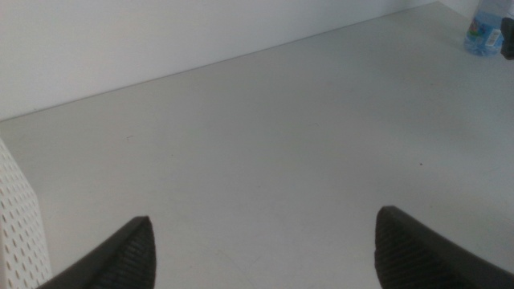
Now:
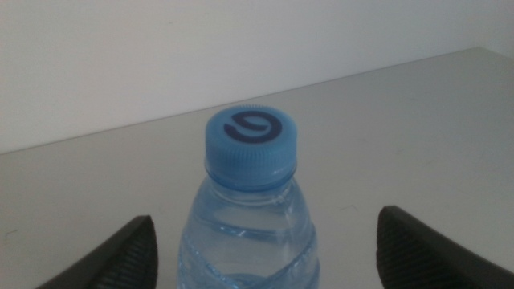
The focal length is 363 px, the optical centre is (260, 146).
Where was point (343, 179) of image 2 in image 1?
[312, 108]
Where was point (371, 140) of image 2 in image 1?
[334, 82]
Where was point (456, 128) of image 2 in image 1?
[394, 70]
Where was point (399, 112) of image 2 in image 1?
[358, 59]
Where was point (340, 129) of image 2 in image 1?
[315, 74]
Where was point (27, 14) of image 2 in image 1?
[116, 13]
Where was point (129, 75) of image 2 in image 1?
[175, 44]
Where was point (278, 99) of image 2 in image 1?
[274, 51]
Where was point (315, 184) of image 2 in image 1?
[294, 112]
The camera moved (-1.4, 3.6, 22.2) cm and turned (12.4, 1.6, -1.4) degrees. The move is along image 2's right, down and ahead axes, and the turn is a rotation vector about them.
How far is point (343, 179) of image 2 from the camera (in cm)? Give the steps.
Match in image 1: (312, 108)
Lens distortion: small
Corrected for the turn = (312, 108) rotated by (-12.4, -1.6, 1.4) degrees = (302, 188)
Disparity in x = 302 - 343 = -41 px
Pixels from centre = 302 - 260 = 42 px
Depth = (focal length · move right - pixels from centre · move ahead) / disparity = (363 · (-1.4) - 42 · 22.2) / (-41) = (-508.2 - 932.4) / (-41) = -1440.6 / (-41) = 35.1 cm
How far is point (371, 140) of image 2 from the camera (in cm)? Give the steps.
Match in image 1: (334, 82)
Lens distortion: small
Corrected for the turn = (334, 82) rotated by (-12.4, -1.6, 1.4) degrees = (323, 163)
Disparity in x = 323 - 371 = -48 px
Pixels from centre = 323 - 260 = 63 px
Depth = (focal length · move right - pixels from centre · move ahead) / disparity = (363 · (-1.4) - 63 · 22.2) / (-48) = (-508.2 - 1398.6) / (-48) = -1906.8 / (-48) = 39.7 cm
